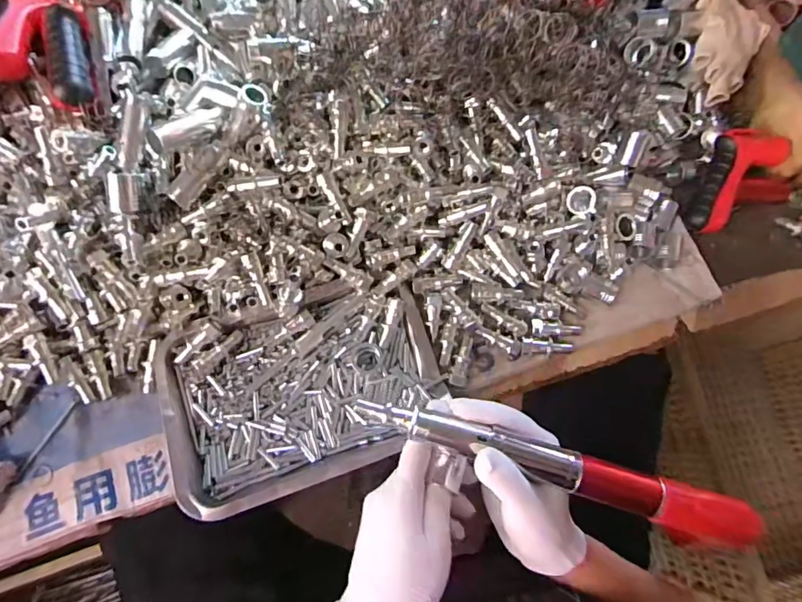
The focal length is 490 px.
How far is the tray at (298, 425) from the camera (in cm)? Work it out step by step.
Edges: (165, 439), (444, 382)
Real size ~ 27.2 cm
Size in pixels = sqrt((444 - 165)**2 + (439 - 382)**2) = 285 px
Depth = focal length * real size / size in pixels = 490 * 27.2 / 285 = 46.8 cm
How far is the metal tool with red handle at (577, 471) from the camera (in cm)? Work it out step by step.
Edges: (356, 412), (765, 535)
Real size ~ 31.1 cm
Size in pixels = sqrt((765 - 356)**2 + (535 - 412)**2) = 427 px
Depth = focal length * real size / size in pixels = 490 * 31.1 / 427 = 35.7 cm
